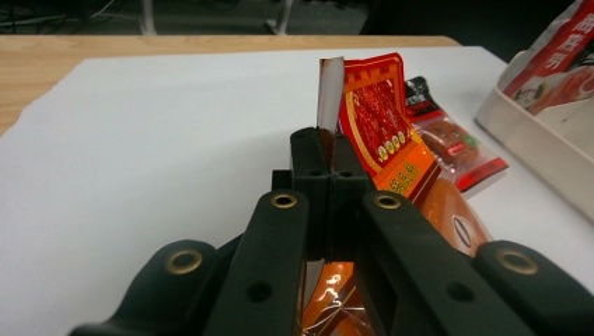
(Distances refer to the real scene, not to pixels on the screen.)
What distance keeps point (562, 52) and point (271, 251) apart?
16.40 inches

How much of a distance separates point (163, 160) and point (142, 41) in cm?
19.8

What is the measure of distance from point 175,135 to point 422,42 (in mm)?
547

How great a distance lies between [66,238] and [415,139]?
216 millimetres

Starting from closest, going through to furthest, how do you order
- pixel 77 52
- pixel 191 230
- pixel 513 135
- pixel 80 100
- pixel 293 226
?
1. pixel 293 226
2. pixel 191 230
3. pixel 80 100
4. pixel 77 52
5. pixel 513 135

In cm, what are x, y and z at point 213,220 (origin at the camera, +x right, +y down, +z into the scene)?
(-5.7, 3.5, 20.7)

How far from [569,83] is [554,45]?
0.070 meters

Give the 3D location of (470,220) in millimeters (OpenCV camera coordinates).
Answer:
(102, 31, 178)

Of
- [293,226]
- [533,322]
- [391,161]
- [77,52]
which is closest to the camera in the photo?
[533,322]

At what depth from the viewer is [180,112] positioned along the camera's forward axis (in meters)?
0.269

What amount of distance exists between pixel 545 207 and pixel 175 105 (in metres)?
0.389

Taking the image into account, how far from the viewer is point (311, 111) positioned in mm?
324

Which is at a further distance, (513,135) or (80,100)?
(513,135)

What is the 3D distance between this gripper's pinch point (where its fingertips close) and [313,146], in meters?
0.005

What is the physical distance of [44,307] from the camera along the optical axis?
14.9 cm

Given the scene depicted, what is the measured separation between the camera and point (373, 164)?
0.548ft

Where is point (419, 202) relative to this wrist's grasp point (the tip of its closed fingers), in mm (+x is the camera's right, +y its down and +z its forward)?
(65, 24, 65)

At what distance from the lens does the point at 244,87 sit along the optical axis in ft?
1.049

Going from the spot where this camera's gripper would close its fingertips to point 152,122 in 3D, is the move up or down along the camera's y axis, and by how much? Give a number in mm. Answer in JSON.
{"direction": "up", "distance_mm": 34}

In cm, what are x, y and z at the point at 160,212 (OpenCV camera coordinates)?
(-9.0, 2.9, 20.0)

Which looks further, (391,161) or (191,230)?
(191,230)

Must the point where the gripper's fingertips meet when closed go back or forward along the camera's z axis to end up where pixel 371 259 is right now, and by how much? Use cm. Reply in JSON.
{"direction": "back", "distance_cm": 3.0}

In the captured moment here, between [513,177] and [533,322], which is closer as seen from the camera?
[533,322]

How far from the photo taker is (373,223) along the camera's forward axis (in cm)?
7.2

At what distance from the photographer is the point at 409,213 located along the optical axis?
7.4 centimetres

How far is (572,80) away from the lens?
0.356 m

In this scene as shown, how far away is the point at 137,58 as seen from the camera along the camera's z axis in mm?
307
